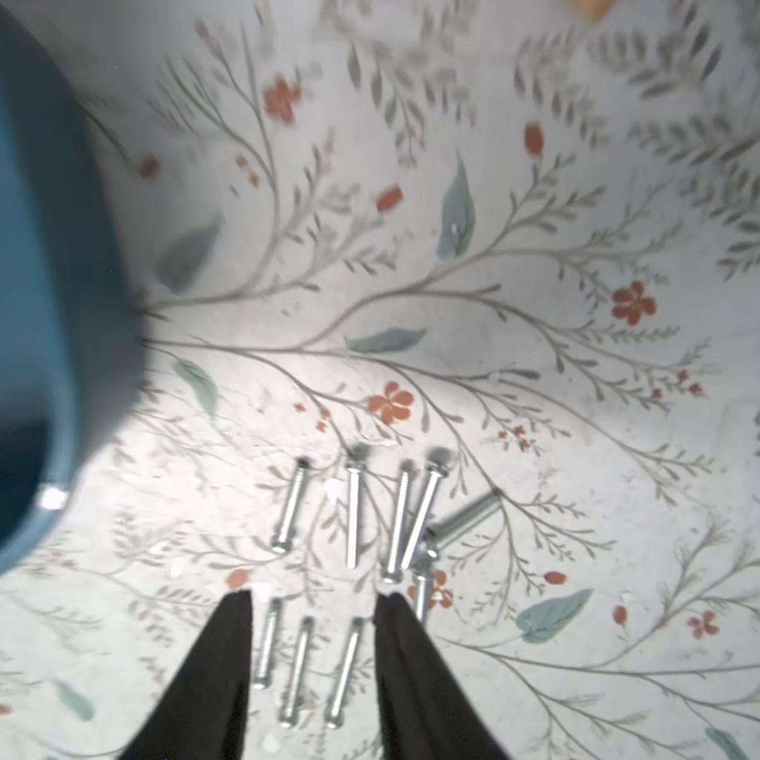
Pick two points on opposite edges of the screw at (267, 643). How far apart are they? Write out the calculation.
Actual span ≈ 4.0 cm
Edges: (260, 688), (275, 598)
Apparent span = √((275 - 260)² + (688 - 598)²) = 91 px
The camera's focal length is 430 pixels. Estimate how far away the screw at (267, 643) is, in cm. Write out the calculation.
Depth = focal length × actual span / apparent span = 430 × 4.0 / 91 = 18.9 cm
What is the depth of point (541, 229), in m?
0.148
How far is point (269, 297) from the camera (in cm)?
15.7
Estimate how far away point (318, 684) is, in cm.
18.6
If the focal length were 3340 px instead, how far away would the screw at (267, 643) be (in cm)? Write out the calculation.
Depth = focal length × actual span / apparent span = 3340 × 4.0 / 91 = 146.8 cm
